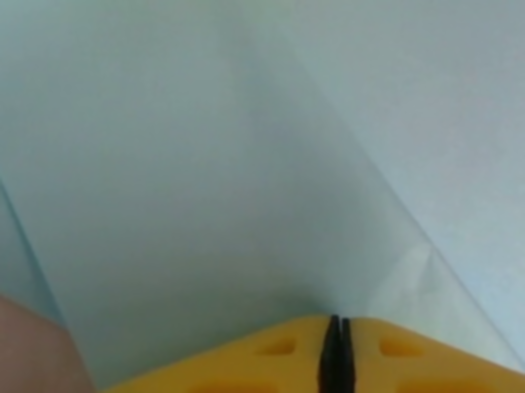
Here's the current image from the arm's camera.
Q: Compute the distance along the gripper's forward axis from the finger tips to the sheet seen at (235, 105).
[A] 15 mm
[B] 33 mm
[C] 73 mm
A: [A]
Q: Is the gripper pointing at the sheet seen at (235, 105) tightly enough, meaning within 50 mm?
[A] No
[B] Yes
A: [B]
